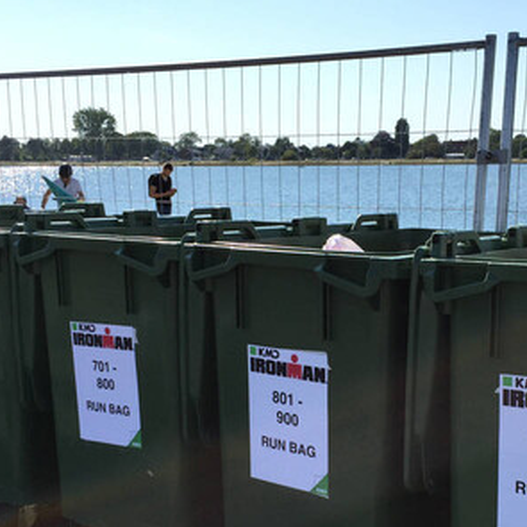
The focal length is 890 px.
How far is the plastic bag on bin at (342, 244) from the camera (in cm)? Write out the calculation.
Opposite edges: (321, 247), (364, 250)
True size ≈ 16.8 cm
Apparent size = √((364 - 321)² + (250 - 247)²) = 43 px
Distance = focal length × true size / apparent size = 890 × 16.8 / 43 = 347.7 cm
